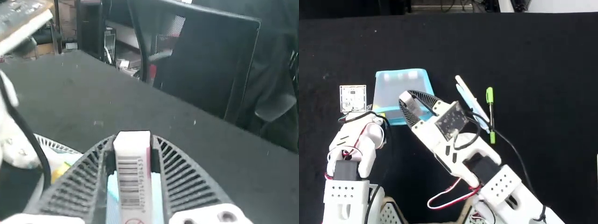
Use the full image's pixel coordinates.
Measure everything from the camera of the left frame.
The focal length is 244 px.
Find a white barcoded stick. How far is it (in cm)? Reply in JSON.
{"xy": [133, 176], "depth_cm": 12.5}
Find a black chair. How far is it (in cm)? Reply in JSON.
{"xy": [204, 58], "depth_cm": 65.9}
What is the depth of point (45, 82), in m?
0.516
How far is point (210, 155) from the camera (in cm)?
39.2
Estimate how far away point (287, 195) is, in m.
0.344
